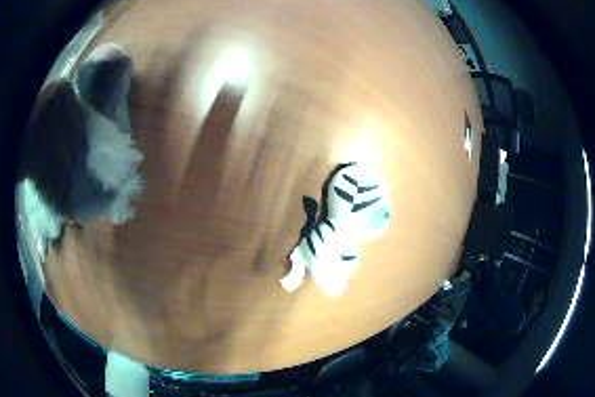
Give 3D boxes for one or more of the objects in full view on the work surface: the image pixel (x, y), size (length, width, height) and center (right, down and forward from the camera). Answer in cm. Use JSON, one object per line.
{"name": "white tiger toy", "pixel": [356, 211], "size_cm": [12.0, 4.8, 5.0], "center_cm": [3.1, 2.9, 12.7]}

